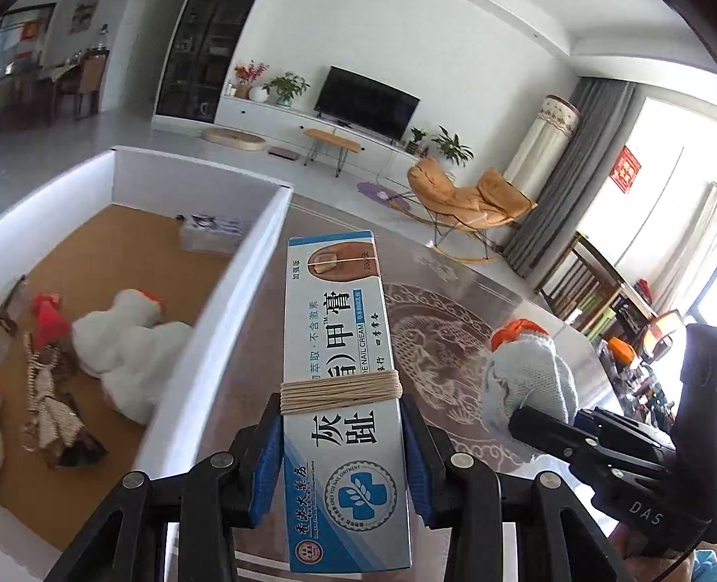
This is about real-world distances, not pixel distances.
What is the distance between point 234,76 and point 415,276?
3146mm

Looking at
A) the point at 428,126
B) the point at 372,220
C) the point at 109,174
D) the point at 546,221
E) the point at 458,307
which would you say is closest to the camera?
the point at 109,174

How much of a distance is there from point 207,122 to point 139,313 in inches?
128.62

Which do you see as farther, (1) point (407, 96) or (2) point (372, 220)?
(1) point (407, 96)

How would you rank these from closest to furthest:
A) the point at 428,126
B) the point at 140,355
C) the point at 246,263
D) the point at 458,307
1. the point at 140,355
2. the point at 246,263
3. the point at 458,307
4. the point at 428,126

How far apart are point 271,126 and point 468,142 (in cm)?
192.1

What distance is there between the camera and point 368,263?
0.152 m

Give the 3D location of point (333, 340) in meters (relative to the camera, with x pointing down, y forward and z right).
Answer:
(0.021, 0.128, -0.010)

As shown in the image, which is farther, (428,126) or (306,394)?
(428,126)

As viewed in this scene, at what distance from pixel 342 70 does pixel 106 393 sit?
3116 millimetres

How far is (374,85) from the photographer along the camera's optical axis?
8.051 ft

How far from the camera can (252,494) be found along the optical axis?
0.064m

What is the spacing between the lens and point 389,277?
52.3 cm

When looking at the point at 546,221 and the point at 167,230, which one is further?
the point at 546,221

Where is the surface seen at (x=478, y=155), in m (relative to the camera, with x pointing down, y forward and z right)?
(-1.400, 2.757, 1.231)

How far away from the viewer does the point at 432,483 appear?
7.0 cm

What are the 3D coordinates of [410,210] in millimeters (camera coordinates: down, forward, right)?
(-686, 2506, 439)

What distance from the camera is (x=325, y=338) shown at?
129mm

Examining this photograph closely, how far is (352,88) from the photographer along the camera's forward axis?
2.490 meters

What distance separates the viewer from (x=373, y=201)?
2.450 metres

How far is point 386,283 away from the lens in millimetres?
505

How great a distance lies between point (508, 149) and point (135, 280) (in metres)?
3.335

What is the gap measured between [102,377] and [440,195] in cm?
205.9
